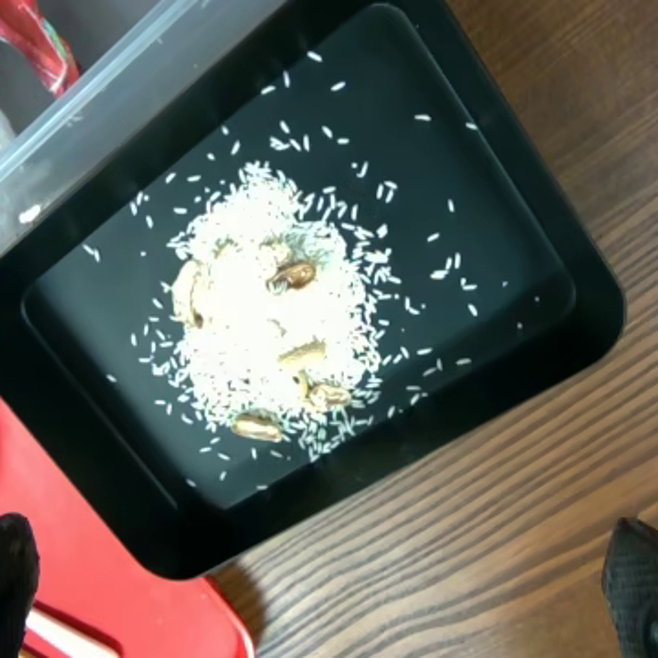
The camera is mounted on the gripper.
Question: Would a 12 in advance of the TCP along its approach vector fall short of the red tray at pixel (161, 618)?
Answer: No.

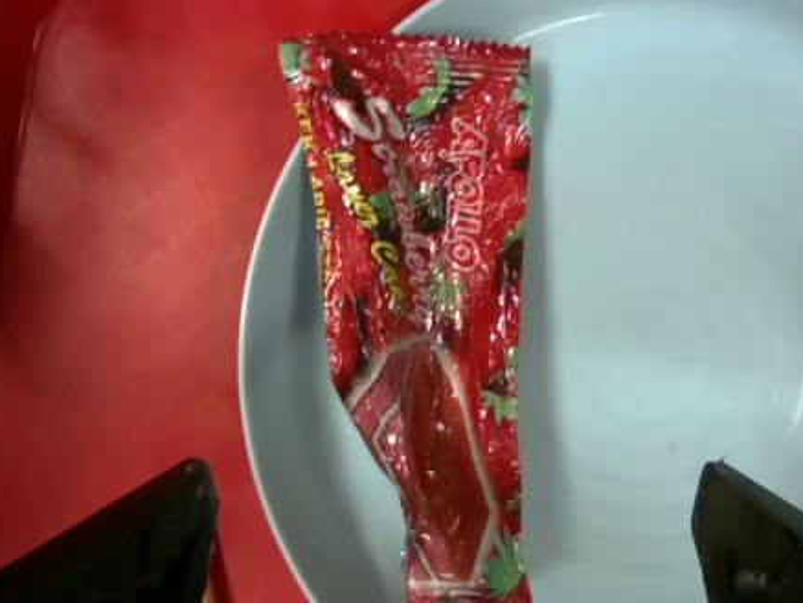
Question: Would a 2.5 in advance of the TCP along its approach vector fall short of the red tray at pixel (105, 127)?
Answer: Yes.

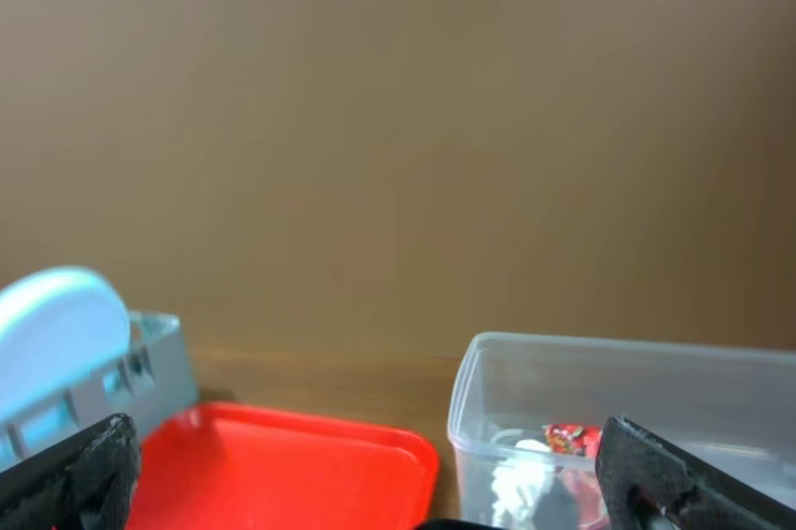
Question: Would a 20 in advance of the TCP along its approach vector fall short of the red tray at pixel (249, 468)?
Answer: No.

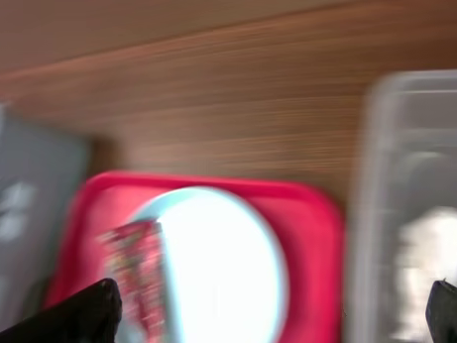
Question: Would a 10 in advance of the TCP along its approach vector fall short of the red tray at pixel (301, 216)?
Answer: No.

